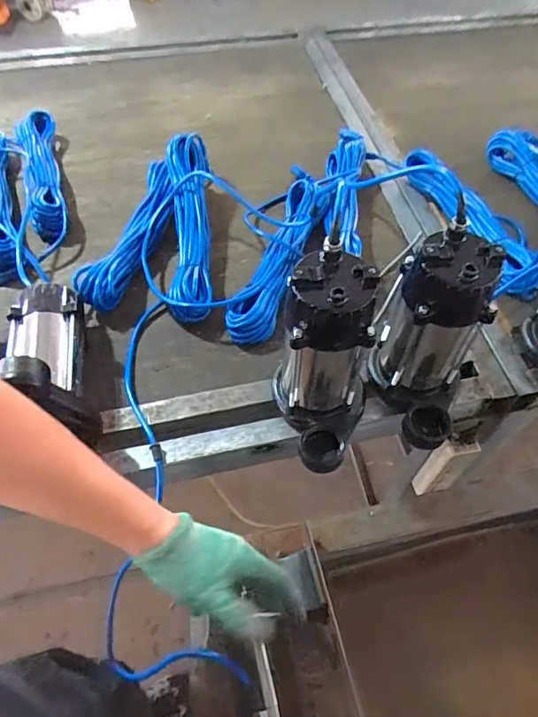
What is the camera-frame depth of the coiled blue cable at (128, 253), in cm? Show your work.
Edges: (199, 135), (96, 310)
Real span parallel to the image plane ≈ 32.7 cm
Span in pixels = √((199 − 96)² + (310 − 135)²) = 203 px
Focal length ≈ 500 px
Depth = focal length × real span / span in pixels = 500 × 32.7 / 203 = 80.5 cm
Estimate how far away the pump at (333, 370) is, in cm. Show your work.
Edges: (338, 242), (309, 469)
Real span parallel to the image plane ≈ 26.1 cm
Span in pixels = √((338 − 309)² + (469 − 242)²) = 229 px
Depth = focal length × real span / span in pixels = 500 × 26.1 / 229 = 57.0 cm
